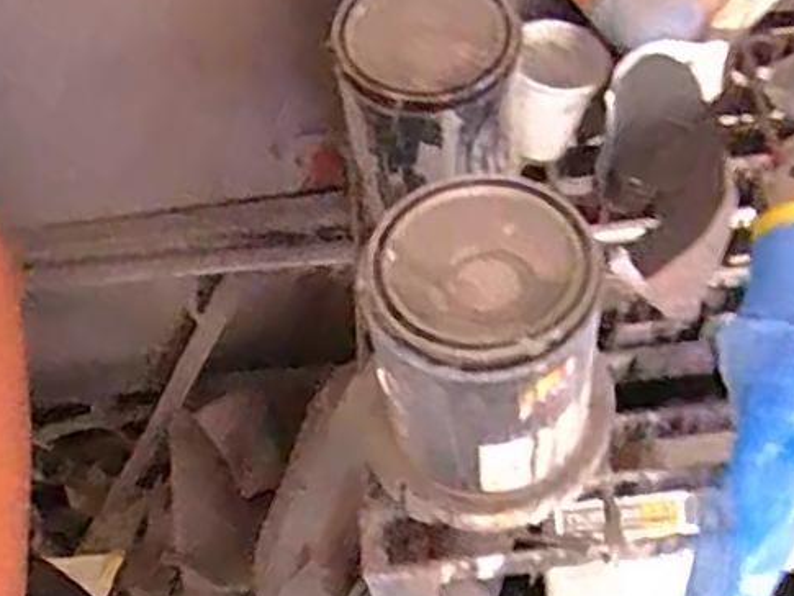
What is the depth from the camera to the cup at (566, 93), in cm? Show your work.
Opposite edges: (572, 22), (541, 166)
Real size across the line of sight ≈ 9.5 cm
Size in pixels = √((572 − 541)² + (166 − 22)²) = 147 px
Focal length ≈ 980 px
Distance = focal length × real size / size in pixels = 980 × 9.5 / 147 = 63.3 cm
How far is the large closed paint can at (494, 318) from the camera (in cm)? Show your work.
Opposite edges: (478, 177), (478, 499)
Real size across the line of sight ≈ 15.8 cm
Size in pixels = 499 − 177 = 322 px
Distance = focal length × real size / size in pixels = 980 × 15.8 / 322 = 48.1 cm
